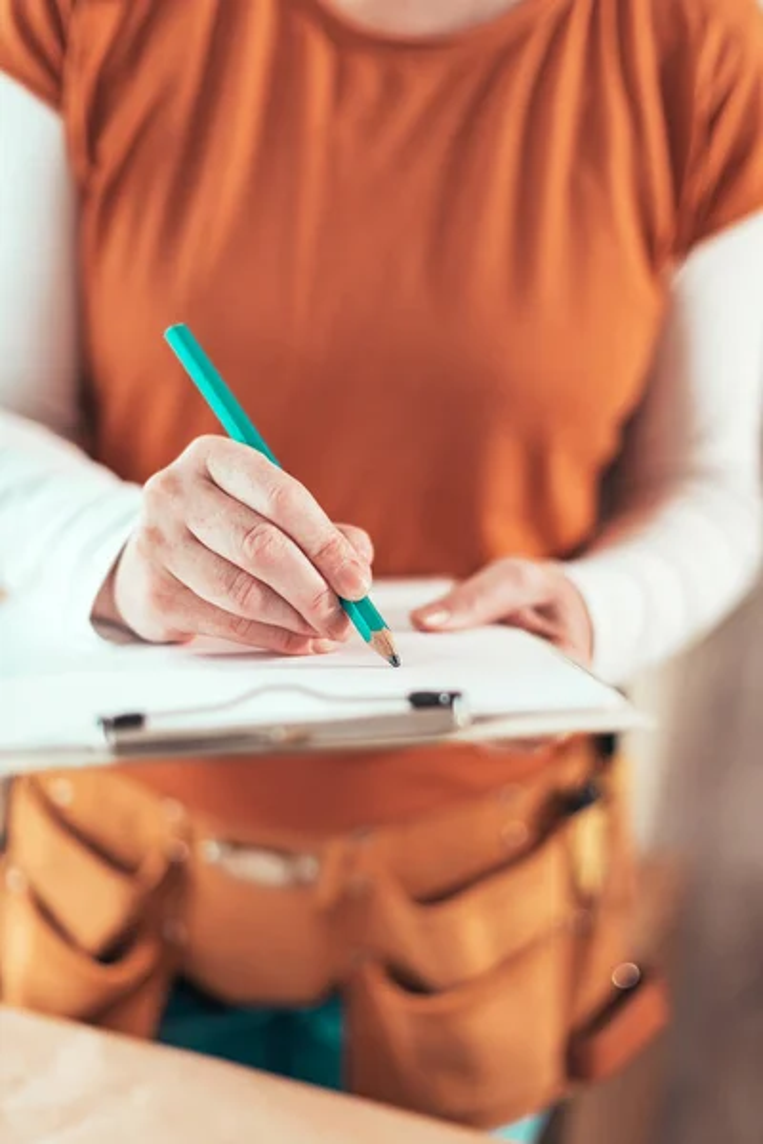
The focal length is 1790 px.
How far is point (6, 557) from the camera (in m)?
0.76
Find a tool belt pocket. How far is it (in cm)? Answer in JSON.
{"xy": [504, 979], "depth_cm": 90.1}
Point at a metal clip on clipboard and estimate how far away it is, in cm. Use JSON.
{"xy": [287, 736], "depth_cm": 68.2}
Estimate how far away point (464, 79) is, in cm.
78.1
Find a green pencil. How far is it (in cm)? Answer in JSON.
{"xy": [256, 439], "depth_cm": 72.3}
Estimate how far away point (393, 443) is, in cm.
79.8
